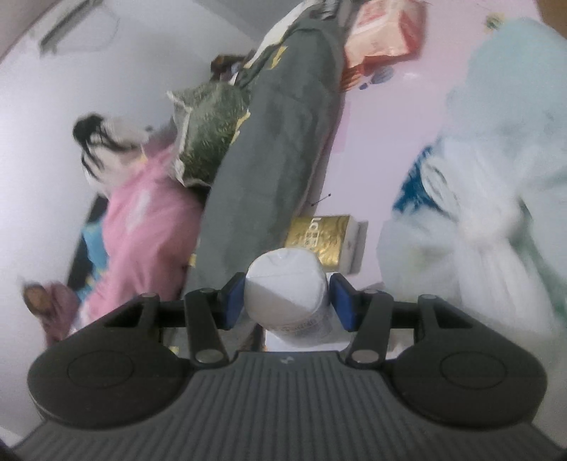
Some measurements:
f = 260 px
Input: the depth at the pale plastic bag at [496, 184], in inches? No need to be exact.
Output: 4
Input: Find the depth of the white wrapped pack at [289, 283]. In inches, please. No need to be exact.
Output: 5
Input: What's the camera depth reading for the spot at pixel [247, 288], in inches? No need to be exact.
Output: 5
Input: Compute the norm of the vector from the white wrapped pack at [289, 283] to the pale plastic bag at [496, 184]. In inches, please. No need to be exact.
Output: 4
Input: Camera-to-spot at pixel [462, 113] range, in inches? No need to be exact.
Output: 5
